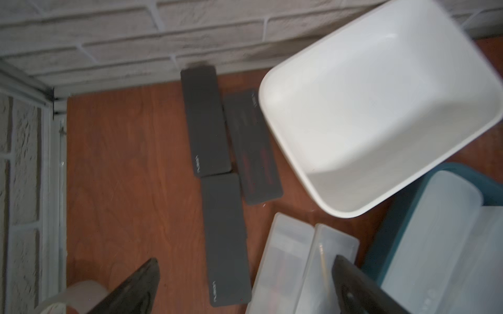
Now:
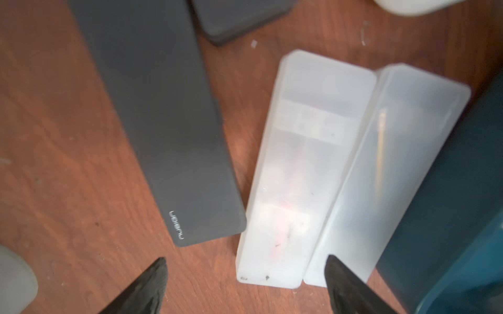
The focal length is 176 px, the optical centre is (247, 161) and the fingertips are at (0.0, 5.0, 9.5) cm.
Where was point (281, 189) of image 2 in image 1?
[272, 279]
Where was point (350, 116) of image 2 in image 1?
[305, 244]
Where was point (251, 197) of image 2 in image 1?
[256, 282]
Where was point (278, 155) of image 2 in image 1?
[271, 260]
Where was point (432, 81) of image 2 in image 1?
[340, 234]
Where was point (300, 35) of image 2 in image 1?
[283, 204]
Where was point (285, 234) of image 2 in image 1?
[273, 309]
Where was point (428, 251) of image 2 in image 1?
out of view
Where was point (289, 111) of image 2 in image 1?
[277, 238]
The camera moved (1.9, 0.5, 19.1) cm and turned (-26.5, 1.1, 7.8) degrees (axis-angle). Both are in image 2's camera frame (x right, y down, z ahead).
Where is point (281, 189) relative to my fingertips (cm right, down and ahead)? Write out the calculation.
Same point in image 1: (272, 279)
Lens distortion: small
Without the rotation = (272, 279) rotated by (26.5, -1.1, -7.8) degrees = (273, 180)
Shift in y = 180 - 189 = -9 px, too small to triangulate
Depth by eye ≈ 16.0 cm
Right of the camera = (x - centre x) · depth / focal length = (281 - 247) · 16.0 / 176 = 3.1 cm
Down from the camera = (y - centre y) · depth / focal length = (189 - 161) · 16.0 / 176 = 2.5 cm
Offset = (right, down, depth) - fingertips = (3.1, 2.5, 16.0) - (0.0, 5.0, 9.5) = (3.1, -2.5, 6.5) cm
Would the fingertips close on that exact spot? no
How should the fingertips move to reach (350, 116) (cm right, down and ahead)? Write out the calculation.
Same point in image 1: (305, 244)
Lens distortion: small
Without the rotation = (305, 244) rotated by (26.5, -1.1, -7.8) degrees = (301, 150)
Shift in x = 301 - 350 = -49 px
Pixels from centre = 301 - 247 = 54 px
Depth = (focal length · move right - pixels from centre · move ahead) / shift = (176 · 1.9 - 54 · 19.1) / (-49) = (334.4 - 1031.4) / (-49) = -697 / (-49) = 14.2 cm
Right of the camera ≈ 8.3 cm
Down from the camera ≈ -3.4 cm
Offset = (right, down, depth) - fingertips = (8.3, -3.4, 14.2) - (0.0, 5.0, 9.5) = (8.3, -8.4, 4.7) cm
Would the fingertips close on that exact spot? no
